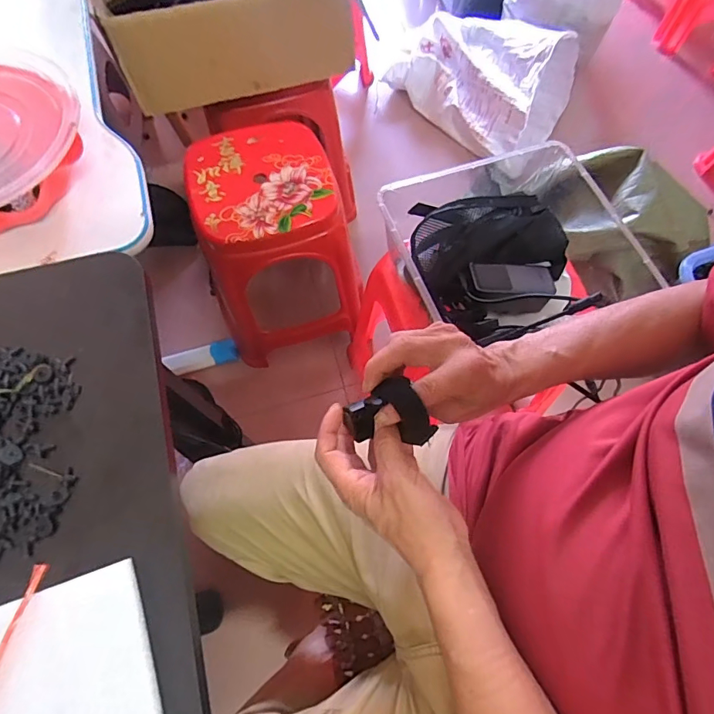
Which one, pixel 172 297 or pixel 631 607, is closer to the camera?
pixel 631 607

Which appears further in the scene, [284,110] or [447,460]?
[284,110]

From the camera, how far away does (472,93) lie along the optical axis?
1446 mm

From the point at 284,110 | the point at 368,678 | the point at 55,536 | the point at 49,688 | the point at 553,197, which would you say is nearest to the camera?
the point at 49,688

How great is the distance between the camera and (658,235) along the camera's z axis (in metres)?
1.045

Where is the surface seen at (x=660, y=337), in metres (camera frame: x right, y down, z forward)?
(0.271, -0.017, 0.384)

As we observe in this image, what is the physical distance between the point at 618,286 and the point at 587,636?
1.052 m

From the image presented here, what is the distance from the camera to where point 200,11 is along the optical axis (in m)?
0.747

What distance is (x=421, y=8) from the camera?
188.6 centimetres

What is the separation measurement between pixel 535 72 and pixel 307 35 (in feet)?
2.564

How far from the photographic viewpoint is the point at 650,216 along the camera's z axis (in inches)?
40.42

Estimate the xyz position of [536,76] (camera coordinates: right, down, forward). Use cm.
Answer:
(51.9, -81.0, 129.0)

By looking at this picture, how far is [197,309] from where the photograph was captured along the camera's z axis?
1.178m

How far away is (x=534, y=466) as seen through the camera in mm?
359

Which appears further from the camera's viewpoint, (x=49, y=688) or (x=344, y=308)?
(x=344, y=308)

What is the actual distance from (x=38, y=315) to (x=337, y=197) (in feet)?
1.922

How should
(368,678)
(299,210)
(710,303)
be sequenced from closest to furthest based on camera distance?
(710,303) → (368,678) → (299,210)

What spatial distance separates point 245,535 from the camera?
512mm

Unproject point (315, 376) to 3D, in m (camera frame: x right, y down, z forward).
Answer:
(-0.106, 0.051, 1.179)

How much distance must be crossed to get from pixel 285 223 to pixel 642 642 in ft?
2.458

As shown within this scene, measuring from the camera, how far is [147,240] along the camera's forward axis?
0.543 metres

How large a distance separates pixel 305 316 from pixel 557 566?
97.8 cm

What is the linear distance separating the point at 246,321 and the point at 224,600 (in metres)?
0.590
